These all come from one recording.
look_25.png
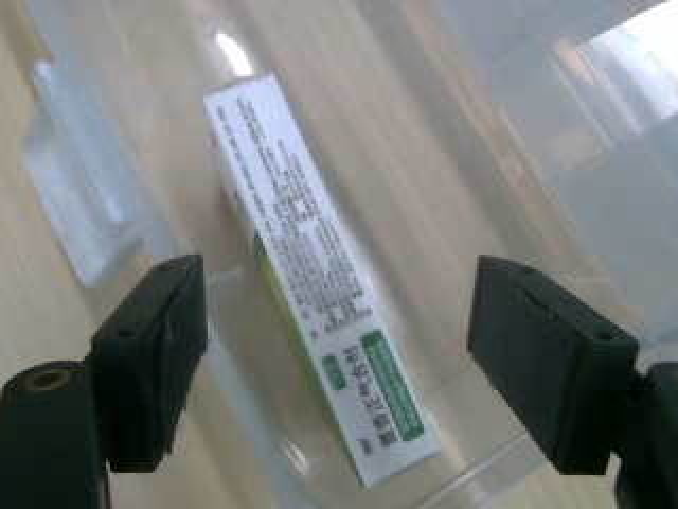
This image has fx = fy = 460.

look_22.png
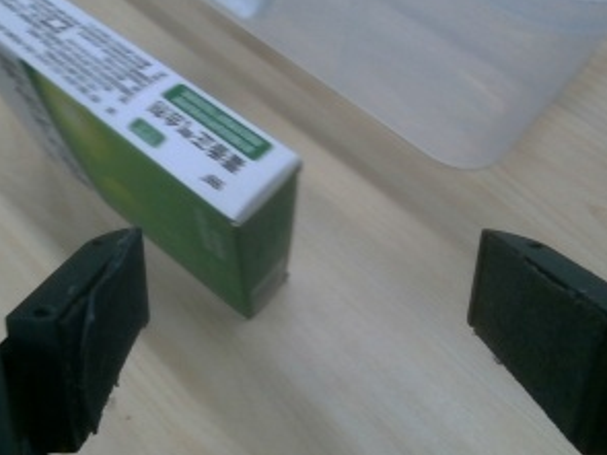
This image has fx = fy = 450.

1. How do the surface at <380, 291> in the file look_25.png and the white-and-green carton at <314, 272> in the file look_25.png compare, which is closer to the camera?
the white-and-green carton at <314, 272> in the file look_25.png
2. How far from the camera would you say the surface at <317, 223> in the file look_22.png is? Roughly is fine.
220 millimeters
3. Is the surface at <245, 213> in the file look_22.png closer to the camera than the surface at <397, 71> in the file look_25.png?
yep
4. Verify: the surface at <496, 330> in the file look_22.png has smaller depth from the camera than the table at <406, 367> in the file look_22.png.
yep
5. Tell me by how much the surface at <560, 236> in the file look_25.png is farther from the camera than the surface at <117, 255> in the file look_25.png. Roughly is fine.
124 millimeters
